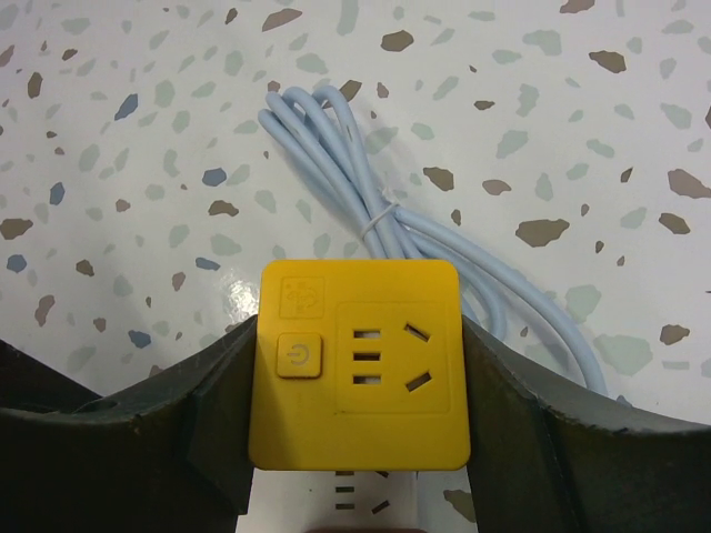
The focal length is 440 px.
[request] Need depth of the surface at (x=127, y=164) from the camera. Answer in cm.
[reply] About 27.7 cm.
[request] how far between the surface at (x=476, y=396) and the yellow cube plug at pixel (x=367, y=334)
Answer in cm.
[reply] About 3.4 cm.
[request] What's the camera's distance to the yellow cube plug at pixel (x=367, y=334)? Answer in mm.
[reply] About 126 mm.
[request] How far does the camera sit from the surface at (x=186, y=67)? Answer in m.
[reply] About 0.283 m.
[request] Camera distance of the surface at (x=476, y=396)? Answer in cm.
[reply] About 11.2 cm.
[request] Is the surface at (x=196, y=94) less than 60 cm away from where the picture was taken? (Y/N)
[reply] Y.
